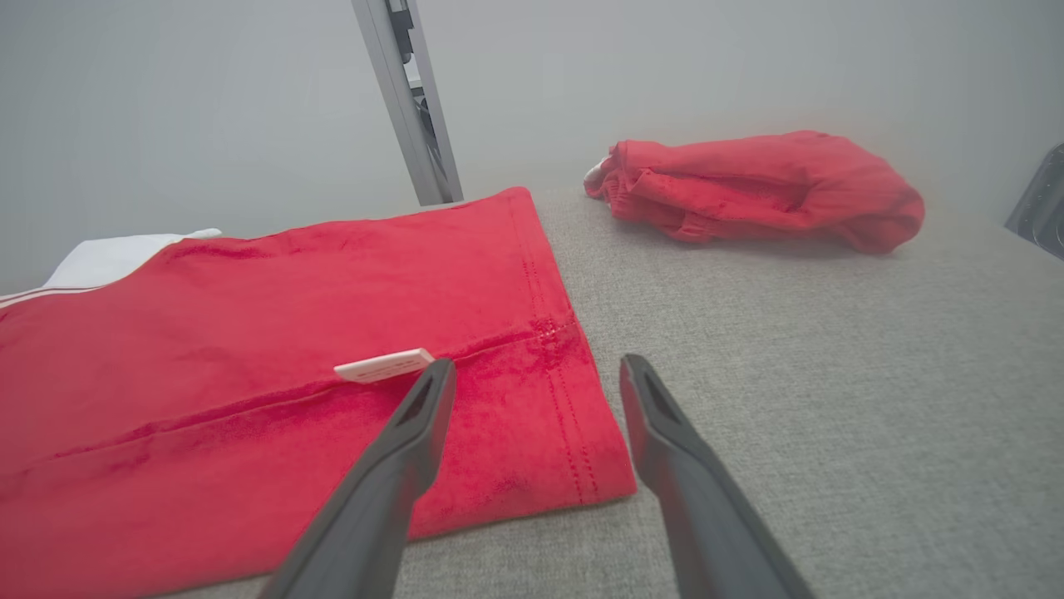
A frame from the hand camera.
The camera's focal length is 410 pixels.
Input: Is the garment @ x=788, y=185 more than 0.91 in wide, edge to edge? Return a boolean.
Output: True
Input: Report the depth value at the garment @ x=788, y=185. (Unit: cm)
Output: Around 20.0 cm
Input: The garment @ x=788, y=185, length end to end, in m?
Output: Around 0.194 m
